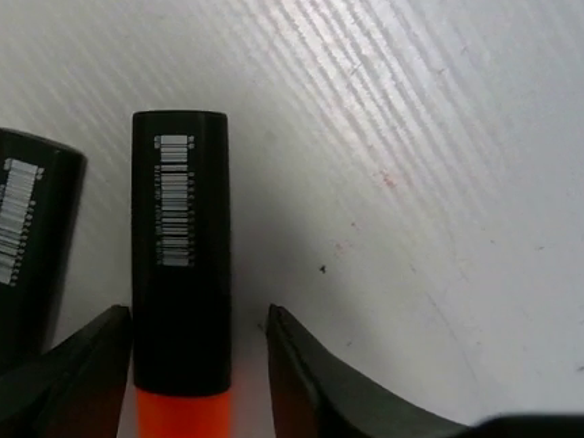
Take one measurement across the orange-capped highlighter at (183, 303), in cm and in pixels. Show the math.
Actual span ~ 2.5 cm
Opposite edges: (133, 303), (229, 303)
Span in the image = 229 - 133 = 96 px
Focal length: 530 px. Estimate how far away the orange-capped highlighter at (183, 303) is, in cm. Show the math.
Distance = focal length * actual span / span in the image = 530 * 2.5 / 96 = 13.8 cm
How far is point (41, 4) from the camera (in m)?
0.133
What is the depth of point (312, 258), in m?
0.144
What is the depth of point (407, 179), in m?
0.137
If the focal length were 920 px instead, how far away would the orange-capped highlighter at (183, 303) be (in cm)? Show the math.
Distance = focal length * actual span / span in the image = 920 * 2.5 / 96 = 24.0 cm
